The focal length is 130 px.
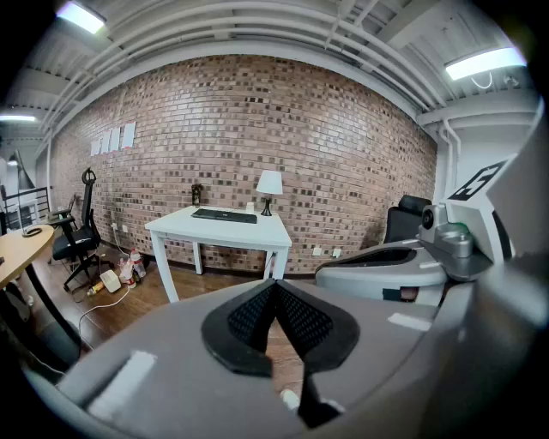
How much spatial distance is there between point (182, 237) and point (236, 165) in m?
0.752

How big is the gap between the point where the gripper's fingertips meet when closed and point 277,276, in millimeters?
647

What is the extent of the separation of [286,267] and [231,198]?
3.031ft

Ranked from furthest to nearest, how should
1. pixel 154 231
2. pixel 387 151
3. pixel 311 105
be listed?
pixel 387 151, pixel 311 105, pixel 154 231

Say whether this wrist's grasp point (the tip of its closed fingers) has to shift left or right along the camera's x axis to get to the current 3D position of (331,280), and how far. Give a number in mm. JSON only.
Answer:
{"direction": "right", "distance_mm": 38}

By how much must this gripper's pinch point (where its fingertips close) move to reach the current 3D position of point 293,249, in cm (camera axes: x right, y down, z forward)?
(20.2, 27.4, 120.2)

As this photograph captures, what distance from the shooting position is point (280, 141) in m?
1.046

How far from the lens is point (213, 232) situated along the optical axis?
604 millimetres

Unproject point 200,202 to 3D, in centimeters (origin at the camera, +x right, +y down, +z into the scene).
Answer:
(-68.9, -14.0, 112.0)

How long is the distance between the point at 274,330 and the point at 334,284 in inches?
46.05

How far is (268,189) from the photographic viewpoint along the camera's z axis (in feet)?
3.093

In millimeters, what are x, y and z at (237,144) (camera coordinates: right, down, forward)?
(-317, -640, 1021)

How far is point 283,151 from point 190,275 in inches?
62.77

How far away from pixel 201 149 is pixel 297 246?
1.316 meters

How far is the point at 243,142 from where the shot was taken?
1022mm

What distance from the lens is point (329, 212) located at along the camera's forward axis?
124.8 centimetres

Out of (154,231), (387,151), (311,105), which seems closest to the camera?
(154,231)

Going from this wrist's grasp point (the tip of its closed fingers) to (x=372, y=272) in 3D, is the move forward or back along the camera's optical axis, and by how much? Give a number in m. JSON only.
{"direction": "back", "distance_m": 0.039}

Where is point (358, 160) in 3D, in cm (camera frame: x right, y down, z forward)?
(88.7, -59.3, 114.0)

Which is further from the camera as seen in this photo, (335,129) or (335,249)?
(335,249)

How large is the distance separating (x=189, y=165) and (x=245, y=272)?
1224 millimetres

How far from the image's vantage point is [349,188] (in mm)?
1204

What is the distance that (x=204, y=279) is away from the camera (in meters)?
1.214

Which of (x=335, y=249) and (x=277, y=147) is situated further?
(x=335, y=249)

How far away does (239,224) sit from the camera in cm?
77.9

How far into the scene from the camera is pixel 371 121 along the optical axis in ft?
3.393
